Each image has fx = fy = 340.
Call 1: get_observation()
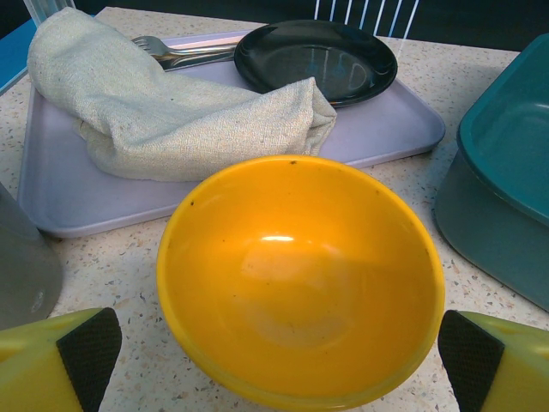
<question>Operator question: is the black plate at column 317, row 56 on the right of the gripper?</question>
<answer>Yes</answer>
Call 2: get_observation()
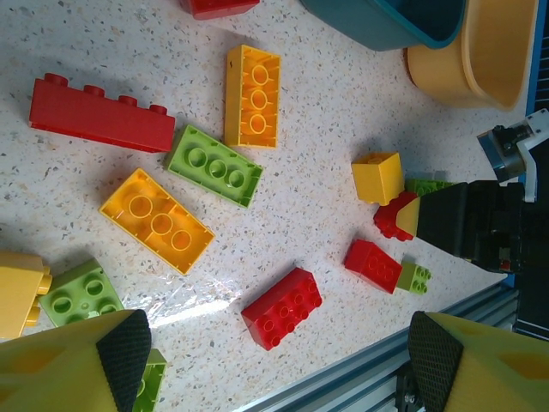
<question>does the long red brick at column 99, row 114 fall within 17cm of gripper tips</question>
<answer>Yes</answer>
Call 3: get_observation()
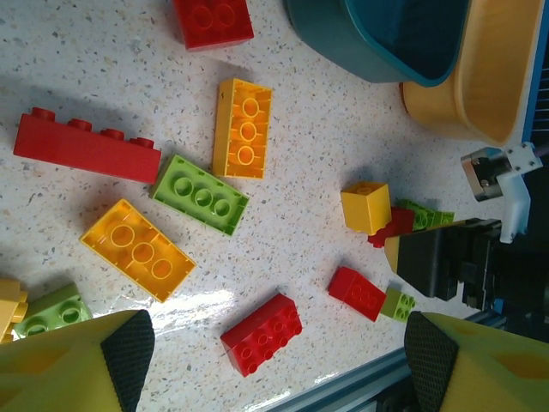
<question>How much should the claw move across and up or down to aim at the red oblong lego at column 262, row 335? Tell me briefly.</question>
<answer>Roughly 1.3cm to the left and 13.3cm down.</answer>
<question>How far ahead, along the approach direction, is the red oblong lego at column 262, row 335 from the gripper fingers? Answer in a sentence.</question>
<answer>The red oblong lego at column 262, row 335 is 11.6cm ahead.</answer>
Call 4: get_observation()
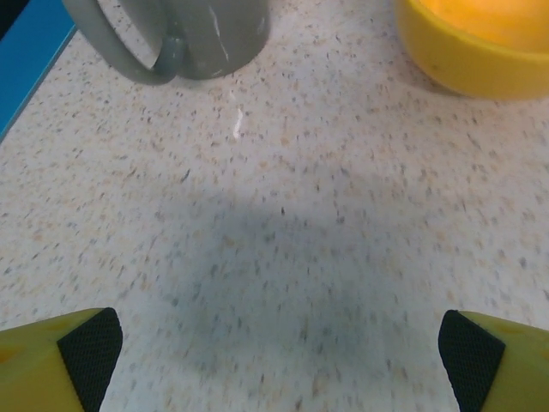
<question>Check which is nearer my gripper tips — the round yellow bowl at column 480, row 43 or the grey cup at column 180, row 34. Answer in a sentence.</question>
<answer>The round yellow bowl is nearest.</answer>
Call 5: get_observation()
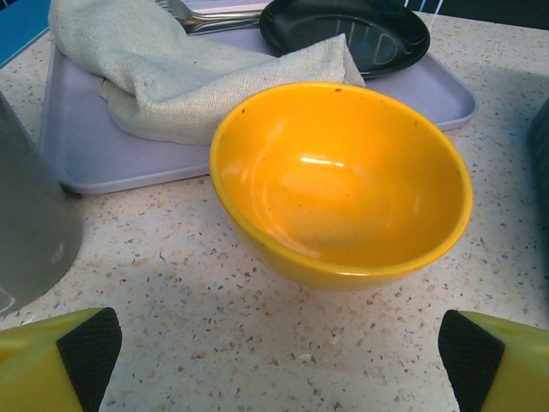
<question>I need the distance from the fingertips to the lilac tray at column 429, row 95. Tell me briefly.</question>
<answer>Approximately 25.1cm.</answer>
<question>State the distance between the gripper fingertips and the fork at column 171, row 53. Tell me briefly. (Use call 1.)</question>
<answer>Looks like 30.8cm.</answer>
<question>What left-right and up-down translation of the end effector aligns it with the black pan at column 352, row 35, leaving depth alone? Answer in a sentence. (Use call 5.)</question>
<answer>That's 6.6cm to the right and 7.3cm up.</answer>
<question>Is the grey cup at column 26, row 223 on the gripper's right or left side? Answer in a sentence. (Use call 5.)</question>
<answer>It's left for the grey cup at column 26, row 223.</answer>
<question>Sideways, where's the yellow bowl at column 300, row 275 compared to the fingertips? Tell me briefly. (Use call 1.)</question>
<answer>1.1cm to the right.</answer>
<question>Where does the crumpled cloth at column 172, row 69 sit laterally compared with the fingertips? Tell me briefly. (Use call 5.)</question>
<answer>Should be 7.2cm to the left.</answer>
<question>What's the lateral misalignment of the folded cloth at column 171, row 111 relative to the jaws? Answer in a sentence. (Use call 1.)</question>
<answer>I'd say 7.7cm to the left.</answer>
